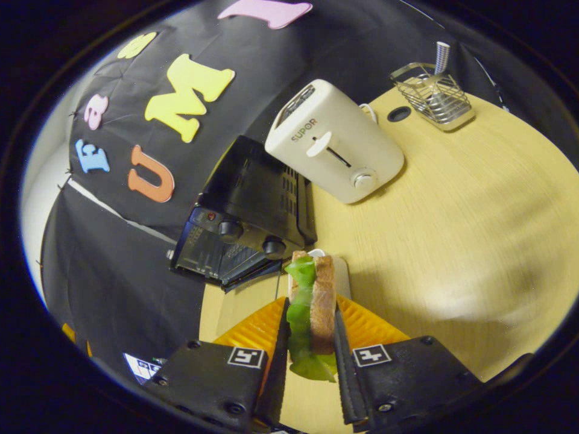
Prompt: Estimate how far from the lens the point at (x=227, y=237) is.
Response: Roughly 24.0cm.

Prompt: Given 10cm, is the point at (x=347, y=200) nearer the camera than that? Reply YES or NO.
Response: NO.

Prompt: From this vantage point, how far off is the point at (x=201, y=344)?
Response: Roughly 6.3cm.

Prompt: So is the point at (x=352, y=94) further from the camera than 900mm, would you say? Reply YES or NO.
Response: NO.

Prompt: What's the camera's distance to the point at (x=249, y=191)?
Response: Roughly 27.5cm.

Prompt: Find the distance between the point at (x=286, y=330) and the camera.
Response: Roughly 9.2cm.

